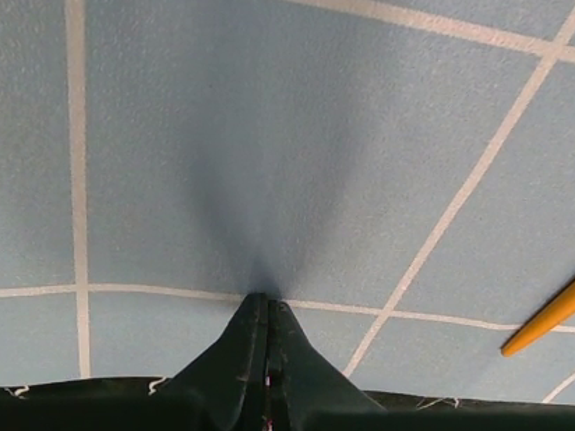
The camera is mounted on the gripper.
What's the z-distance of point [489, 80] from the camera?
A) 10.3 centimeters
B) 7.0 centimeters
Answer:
A
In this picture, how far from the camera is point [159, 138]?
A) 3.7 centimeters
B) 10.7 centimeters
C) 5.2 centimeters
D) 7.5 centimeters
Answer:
B
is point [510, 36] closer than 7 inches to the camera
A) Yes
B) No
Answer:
A
